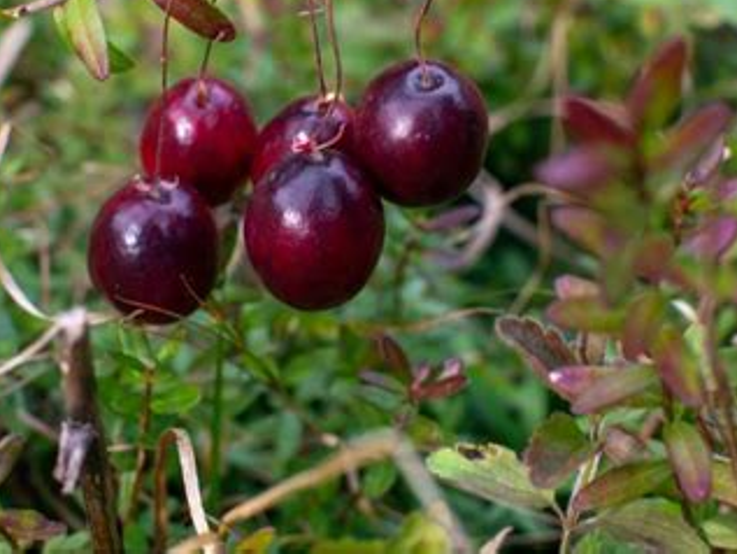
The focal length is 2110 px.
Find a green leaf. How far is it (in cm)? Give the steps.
Location: (489, 476)
Opposite edges: (431, 455), (552, 499)
Span in the image = √((552 − 431)² + (499 − 455)²) = 129 px
Actual span ≈ 1.3 cm
Distance = focal length × actual span / span in the image = 2110 × 1.3 / 129 = 21.3 cm
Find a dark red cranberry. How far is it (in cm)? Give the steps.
Location: (315, 229)
Opposite edges: (310, 308), (319, 152)
Span in the image = √((319 − 310)² + (308 − 152)²) = 156 px
Actual span ≈ 1.5 cm
Distance = focal length × actual span / span in the image = 2110 × 1.5 / 156 = 20.3 cm
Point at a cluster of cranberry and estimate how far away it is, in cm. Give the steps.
Location: (291, 187)
Opposite edges: (91, 257), (487, 117)
Span in the image = √((487 − 91)² + (257 − 117)²) = 420 px
Actual span ≈ 4.2 cm
Distance = focal length × actual span / span in the image = 2110 × 4.2 / 420 = 21.1 cm
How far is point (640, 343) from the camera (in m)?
0.185
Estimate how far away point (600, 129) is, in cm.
17.4
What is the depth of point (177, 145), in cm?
22.0
